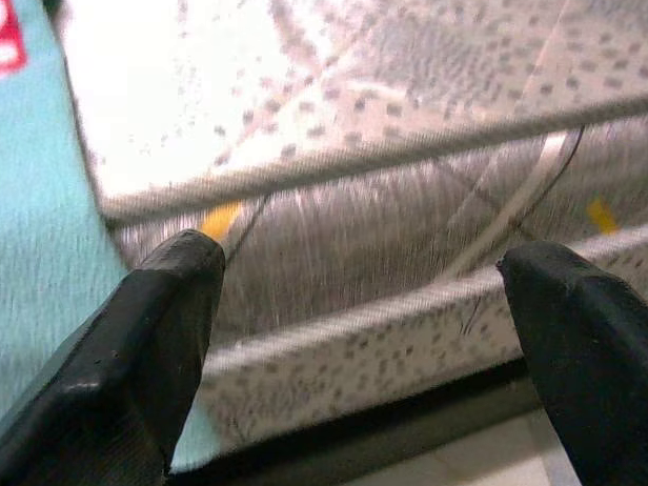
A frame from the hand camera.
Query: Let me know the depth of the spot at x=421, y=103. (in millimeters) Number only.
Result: 204
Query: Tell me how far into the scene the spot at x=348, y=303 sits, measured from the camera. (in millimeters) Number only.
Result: 192
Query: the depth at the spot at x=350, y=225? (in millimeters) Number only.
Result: 175
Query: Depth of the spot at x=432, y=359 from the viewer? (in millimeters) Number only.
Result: 265
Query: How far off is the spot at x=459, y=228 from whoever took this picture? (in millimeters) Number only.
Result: 191
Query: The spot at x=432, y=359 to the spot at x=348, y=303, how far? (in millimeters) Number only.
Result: 103
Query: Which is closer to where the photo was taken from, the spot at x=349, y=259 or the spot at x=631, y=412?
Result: spot at x=631, y=412
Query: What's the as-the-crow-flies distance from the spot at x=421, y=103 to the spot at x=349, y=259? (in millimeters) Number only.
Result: 86
